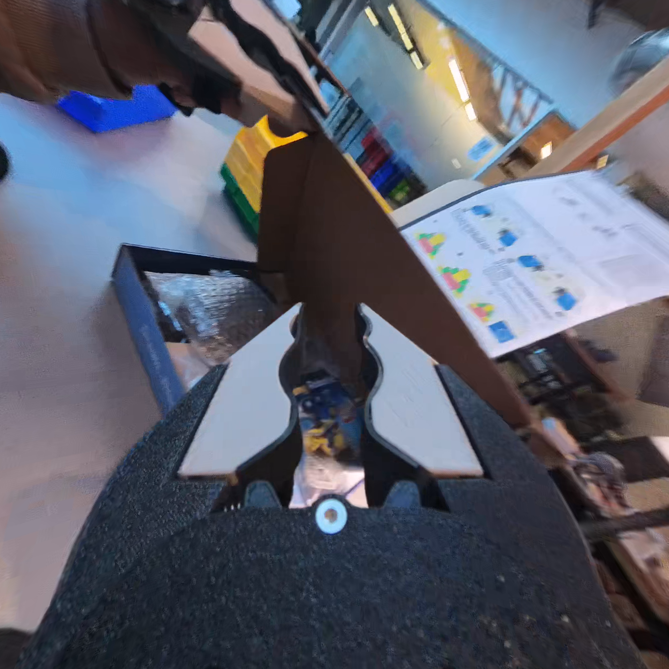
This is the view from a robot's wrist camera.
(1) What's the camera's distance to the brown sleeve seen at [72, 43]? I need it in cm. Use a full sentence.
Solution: The brown sleeve seen at [72, 43] lies at roughly 22 centimetres from the camera.
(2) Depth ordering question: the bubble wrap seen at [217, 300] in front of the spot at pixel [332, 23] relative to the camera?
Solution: yes
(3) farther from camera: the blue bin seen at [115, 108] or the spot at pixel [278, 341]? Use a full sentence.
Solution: Looking at the blue bin seen at [115, 108] and the spot at pixel [278, 341], the one further back is the blue bin seen at [115, 108].
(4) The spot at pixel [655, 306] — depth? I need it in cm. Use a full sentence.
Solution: The depth of the spot at pixel [655, 306] is 277 centimetres.
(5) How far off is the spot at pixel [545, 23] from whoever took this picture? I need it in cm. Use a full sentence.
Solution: The spot at pixel [545, 23] is at a depth of 317 centimetres.
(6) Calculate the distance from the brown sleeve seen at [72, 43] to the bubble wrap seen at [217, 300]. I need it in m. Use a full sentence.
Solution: In the real scene, the brown sleeve seen at [72, 43] and the bubble wrap seen at [217, 300] are separated by 0.22 metres, point to point.
